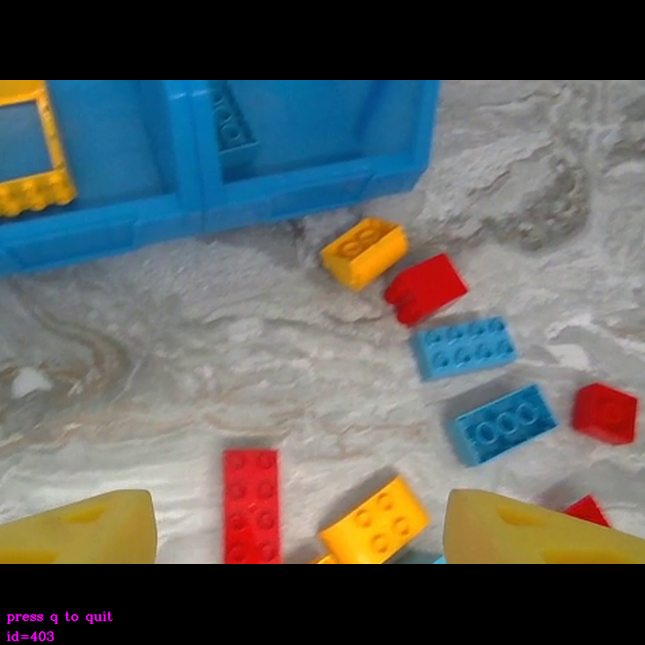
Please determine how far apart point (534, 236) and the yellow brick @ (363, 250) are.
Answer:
157 millimeters.
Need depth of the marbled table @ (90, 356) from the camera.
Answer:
329 millimeters.
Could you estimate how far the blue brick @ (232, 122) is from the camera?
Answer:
386 millimeters.
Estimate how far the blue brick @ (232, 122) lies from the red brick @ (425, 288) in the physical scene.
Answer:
179 millimeters.
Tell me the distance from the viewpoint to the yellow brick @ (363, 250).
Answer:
363 millimeters.
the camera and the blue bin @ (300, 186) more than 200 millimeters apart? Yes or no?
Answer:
Yes.
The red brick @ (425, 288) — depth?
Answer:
362 millimeters.
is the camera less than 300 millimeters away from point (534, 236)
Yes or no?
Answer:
No.
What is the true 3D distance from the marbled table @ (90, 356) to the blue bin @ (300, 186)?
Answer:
166 millimeters.
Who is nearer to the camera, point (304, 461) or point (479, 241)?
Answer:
Point (304, 461).
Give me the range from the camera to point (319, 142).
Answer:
416 millimeters.
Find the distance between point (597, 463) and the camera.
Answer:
381 millimeters.
